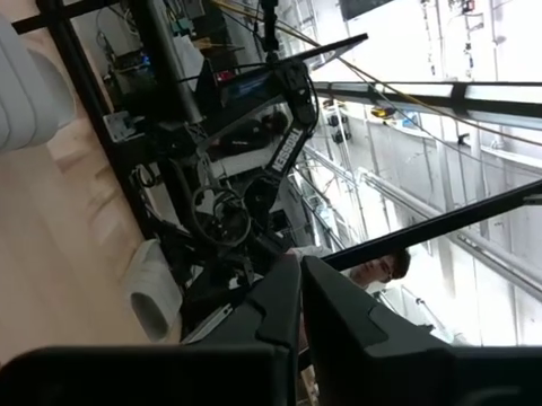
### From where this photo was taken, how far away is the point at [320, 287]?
Approximately 8.2 cm.

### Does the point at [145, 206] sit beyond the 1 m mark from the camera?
No.

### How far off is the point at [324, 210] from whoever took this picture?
It's about 457.8 cm away.

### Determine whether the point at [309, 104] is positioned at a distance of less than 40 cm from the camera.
No.

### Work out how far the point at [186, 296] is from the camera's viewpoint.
Roughly 81.4 cm from the viewpoint.

